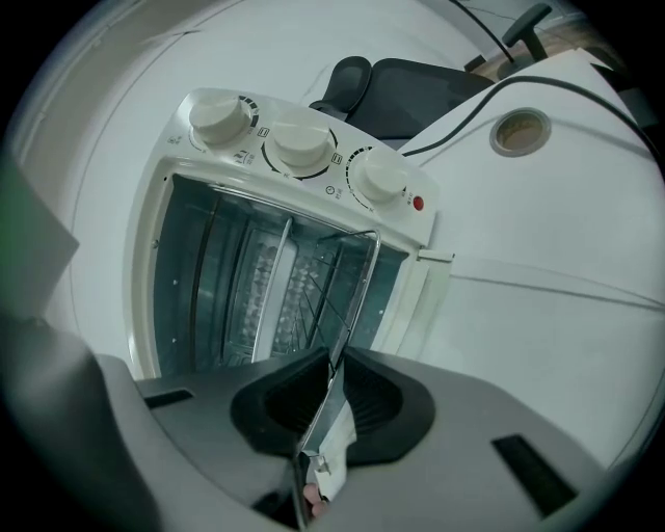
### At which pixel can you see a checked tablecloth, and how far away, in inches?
I can't find the checked tablecloth in this picture.

### At which pixel can you see the toaster oven, and how far away, in inches?
(302,144), 3 inches

